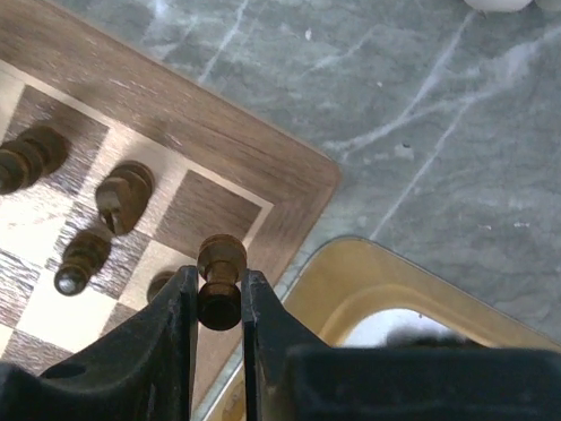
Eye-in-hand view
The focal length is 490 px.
Which is farther out, the point at (268,22) or the board at (36,51)? -> point at (268,22)
camera to the point at (413,39) distance pls
[cm] Digits only. -> 19.6
Compute the depth of the point at (497,164) in camera coordinates. [cm] Digits only. -> 21.8
What's the spatial distance between the point at (480,54) and the board at (36,51) in cm? Digits only. -> 16.6
Who is nearer to the camera, the point at (40,87) or the point at (471,199)? -> point at (40,87)
How much extra depth does the point at (480,54) have over the point at (174,363) in cm? Digits only. -> 11.5
